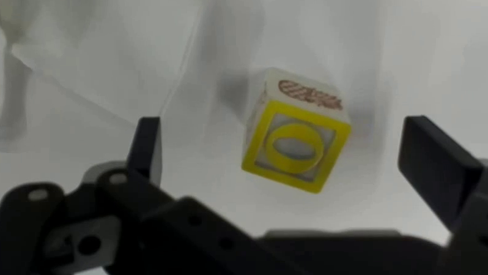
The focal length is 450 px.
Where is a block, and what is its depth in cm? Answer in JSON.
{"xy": [298, 127], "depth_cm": 15.3}
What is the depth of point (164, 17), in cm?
16.0
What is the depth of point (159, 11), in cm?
16.0
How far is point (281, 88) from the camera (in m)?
0.162
